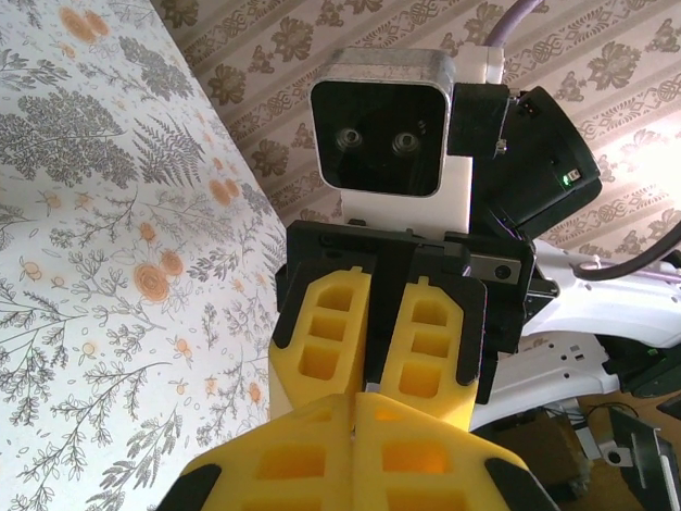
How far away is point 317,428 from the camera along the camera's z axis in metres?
0.074

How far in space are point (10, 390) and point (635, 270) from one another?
0.430m

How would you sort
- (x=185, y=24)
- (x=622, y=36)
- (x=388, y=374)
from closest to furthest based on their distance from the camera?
1. (x=388, y=374)
2. (x=622, y=36)
3. (x=185, y=24)

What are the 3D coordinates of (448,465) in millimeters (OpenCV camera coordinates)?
(17, 33, 65)

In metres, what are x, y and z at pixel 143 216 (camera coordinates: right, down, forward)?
(-0.198, -0.039, 0.425)

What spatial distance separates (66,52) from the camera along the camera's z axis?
428 millimetres

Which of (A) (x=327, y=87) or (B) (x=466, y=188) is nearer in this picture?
(A) (x=327, y=87)

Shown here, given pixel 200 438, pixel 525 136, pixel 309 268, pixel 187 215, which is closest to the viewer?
pixel 309 268

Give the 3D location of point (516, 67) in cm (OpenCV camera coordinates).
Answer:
(27.0, -28.8, 64.4)

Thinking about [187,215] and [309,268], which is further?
[187,215]

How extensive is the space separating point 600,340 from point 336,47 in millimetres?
557

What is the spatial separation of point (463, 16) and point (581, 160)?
54.1 centimetres

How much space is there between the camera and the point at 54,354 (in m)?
0.286

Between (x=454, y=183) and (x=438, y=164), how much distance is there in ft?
0.047

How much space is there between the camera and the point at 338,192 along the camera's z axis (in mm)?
750

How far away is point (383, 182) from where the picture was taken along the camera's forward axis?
147 mm

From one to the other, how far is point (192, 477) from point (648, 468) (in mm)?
1023

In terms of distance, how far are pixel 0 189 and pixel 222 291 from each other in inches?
9.07

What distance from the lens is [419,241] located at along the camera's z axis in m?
0.155

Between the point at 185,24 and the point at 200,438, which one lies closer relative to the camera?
the point at 200,438

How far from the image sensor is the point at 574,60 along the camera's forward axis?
0.628 m

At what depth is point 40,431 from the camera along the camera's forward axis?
0.848ft

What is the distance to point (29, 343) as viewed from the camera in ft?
0.903
